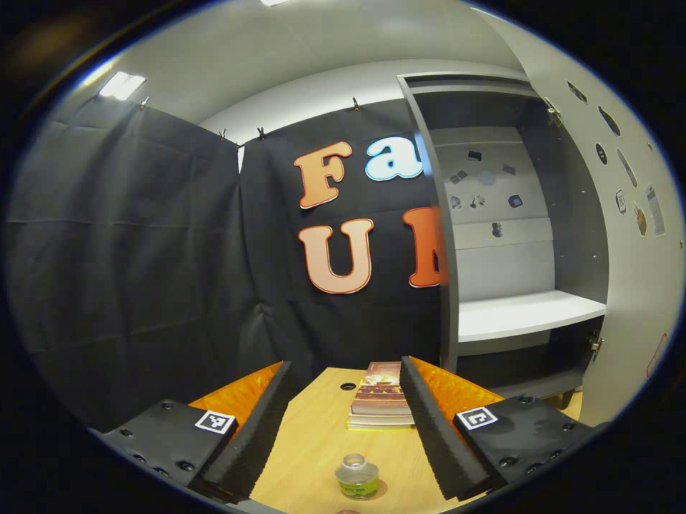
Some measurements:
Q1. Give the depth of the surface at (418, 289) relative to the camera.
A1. 748 millimetres

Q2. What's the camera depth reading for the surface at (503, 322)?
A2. 330 millimetres

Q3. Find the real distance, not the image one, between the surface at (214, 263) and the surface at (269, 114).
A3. 1768 millimetres

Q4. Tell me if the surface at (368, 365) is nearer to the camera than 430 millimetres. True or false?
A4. False

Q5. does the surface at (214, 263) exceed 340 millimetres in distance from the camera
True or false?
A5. True

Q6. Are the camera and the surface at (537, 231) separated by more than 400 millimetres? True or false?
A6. True

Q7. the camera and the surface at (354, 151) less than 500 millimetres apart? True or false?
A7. False

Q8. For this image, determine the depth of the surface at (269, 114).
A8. 1661 millimetres

